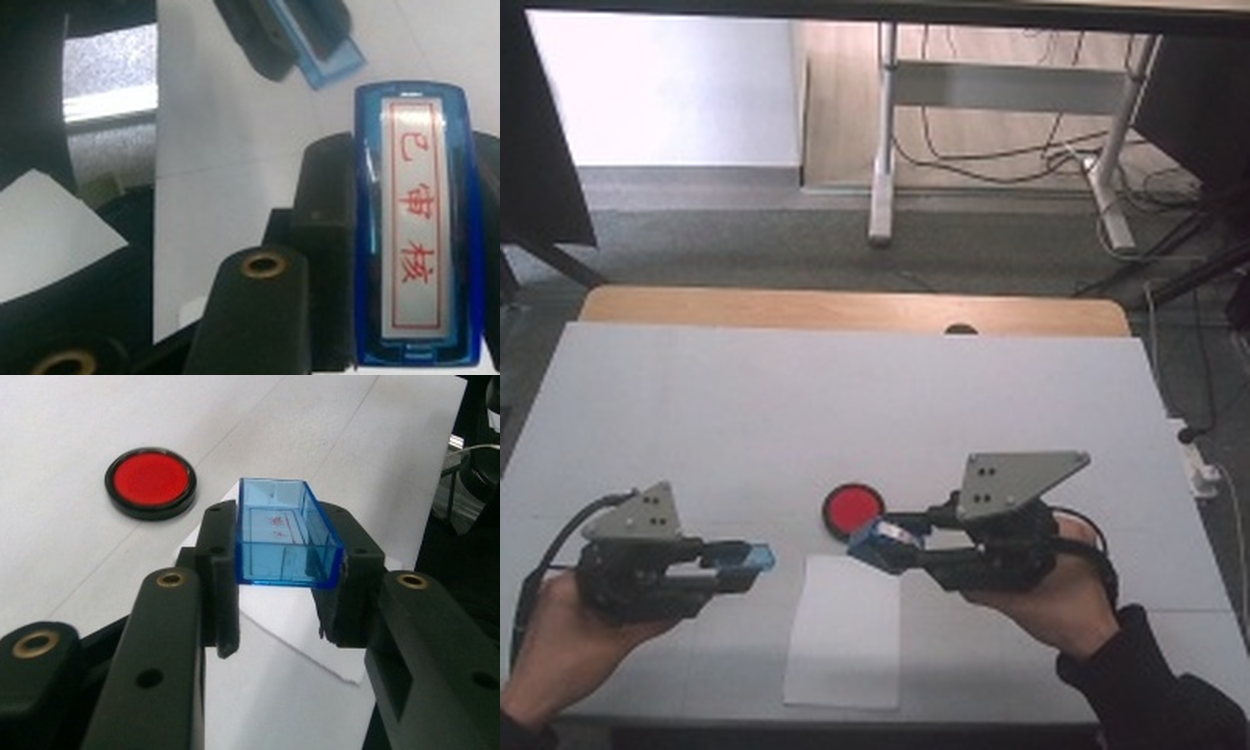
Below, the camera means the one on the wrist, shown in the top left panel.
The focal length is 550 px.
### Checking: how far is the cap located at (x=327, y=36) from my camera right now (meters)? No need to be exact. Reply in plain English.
The depth of the cap located at (x=327, y=36) is 0.22 meters.

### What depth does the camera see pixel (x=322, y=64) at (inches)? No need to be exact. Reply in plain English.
Pixel (x=322, y=64) lies at roughly 8 inches from the camera.

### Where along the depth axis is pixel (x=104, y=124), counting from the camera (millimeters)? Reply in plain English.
Pixel (x=104, y=124) has a depth from the camera of 1404 millimeters.

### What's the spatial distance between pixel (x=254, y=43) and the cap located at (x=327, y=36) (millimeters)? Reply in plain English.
Between pixel (x=254, y=43) and the cap located at (x=327, y=36), the distance is 32 millimeters.

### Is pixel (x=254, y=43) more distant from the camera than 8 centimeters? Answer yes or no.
Yes.

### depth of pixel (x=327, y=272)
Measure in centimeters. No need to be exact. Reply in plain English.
Along the camera's viewing axis, pixel (x=327, y=272) is 7 centimeters out.

